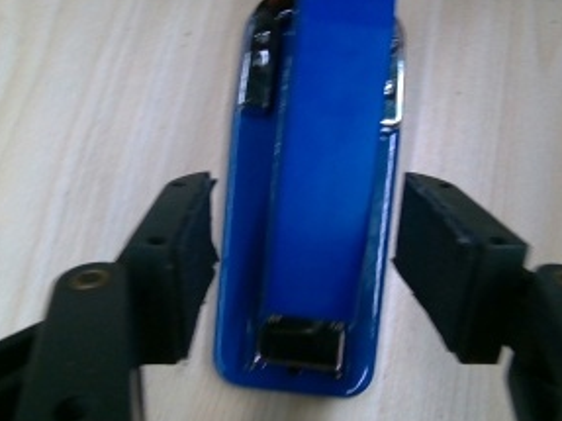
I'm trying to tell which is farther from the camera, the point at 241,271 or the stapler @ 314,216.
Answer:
The point at 241,271.
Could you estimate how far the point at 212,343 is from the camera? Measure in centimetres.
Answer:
About 13.4 cm.
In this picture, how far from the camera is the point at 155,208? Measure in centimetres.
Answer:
About 8.7 cm.
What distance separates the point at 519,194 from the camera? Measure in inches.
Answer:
About 5.9 in.
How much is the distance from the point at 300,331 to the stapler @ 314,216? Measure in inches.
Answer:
About 1.4 in.
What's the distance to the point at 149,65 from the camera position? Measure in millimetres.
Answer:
About 155 mm.
